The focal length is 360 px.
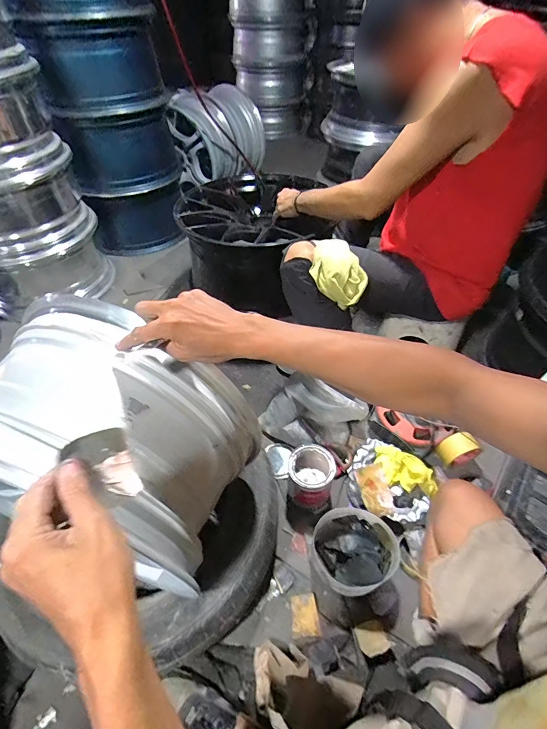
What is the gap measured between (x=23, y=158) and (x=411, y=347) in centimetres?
127.2

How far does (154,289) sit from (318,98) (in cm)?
164.0

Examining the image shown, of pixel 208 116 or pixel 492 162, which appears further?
pixel 208 116

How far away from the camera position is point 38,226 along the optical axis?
47.87 inches

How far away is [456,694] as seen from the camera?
379mm

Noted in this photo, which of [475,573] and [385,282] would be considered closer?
[475,573]

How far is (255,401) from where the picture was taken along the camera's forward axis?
1108 mm

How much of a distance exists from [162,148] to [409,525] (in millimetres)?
1535

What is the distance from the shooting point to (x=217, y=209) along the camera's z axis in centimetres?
108.5

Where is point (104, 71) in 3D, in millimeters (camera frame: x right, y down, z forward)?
(-548, -949, 1172)

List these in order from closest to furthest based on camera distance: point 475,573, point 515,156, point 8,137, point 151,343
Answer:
point 151,343
point 475,573
point 515,156
point 8,137

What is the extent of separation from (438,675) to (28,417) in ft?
1.810

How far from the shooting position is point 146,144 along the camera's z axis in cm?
135.2

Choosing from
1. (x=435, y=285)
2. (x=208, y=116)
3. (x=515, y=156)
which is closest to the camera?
(x=515, y=156)

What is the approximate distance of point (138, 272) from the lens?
4.792 feet

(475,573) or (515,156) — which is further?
(515,156)

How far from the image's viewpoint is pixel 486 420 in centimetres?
32.4

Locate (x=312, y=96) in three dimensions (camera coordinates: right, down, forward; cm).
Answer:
(23.0, -158.2, 213.5)

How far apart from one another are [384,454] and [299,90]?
6.991ft

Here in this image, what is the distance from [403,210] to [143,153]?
1.052 m

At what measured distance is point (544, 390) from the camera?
30.5 centimetres

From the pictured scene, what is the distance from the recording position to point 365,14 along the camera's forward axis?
81.1 cm

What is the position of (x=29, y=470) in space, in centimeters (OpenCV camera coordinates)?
(-24.7, 10.7, 36.6)
